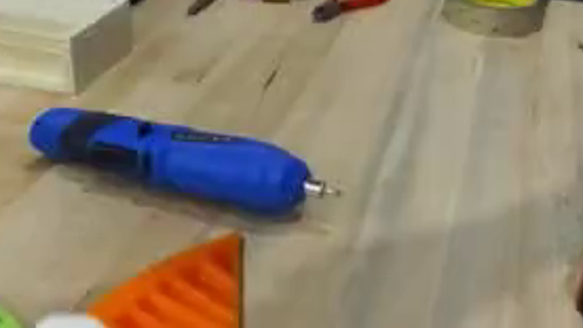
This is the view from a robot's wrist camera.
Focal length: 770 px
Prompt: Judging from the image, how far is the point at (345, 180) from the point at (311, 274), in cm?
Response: around 11.3 cm

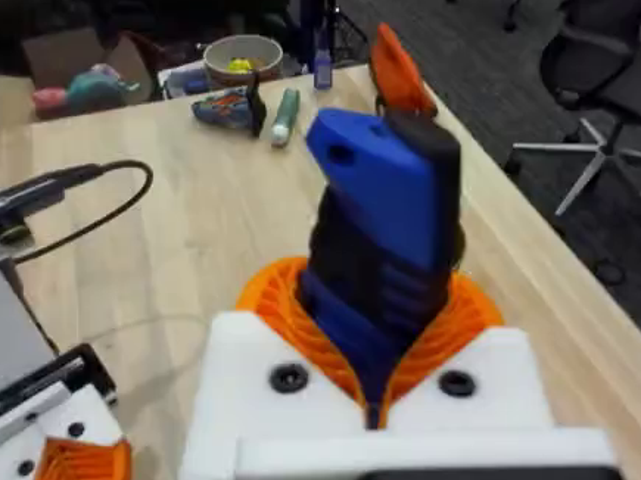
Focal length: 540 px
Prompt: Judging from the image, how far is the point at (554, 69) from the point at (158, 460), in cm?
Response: around 170.5 cm

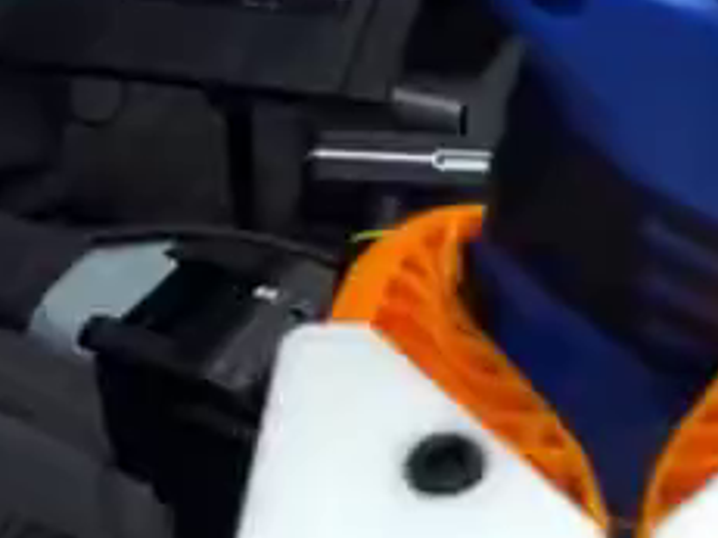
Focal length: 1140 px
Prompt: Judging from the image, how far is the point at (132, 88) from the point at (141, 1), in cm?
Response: around 156.8 cm

